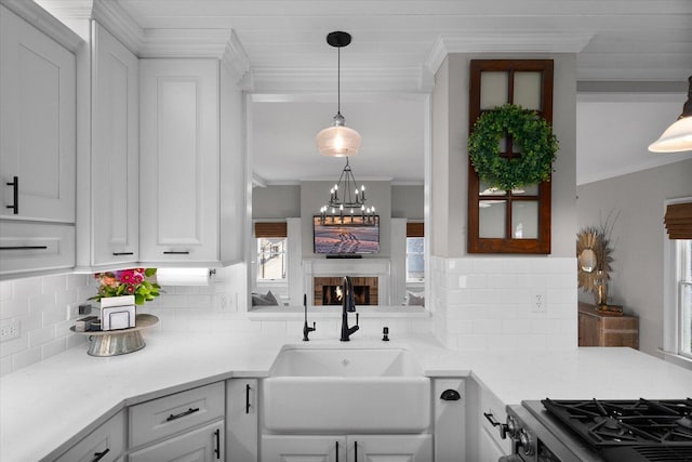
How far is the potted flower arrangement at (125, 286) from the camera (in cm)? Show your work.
Edges: (97, 287), (160, 287)
Real size ≈ 32.3 cm
Size in pixels = 160 − 97 = 63 px
Focal length ≈ 390 px
Distance = focal length × real size / size in pixels = 390 × 32.3 / 63 = 200.0 cm
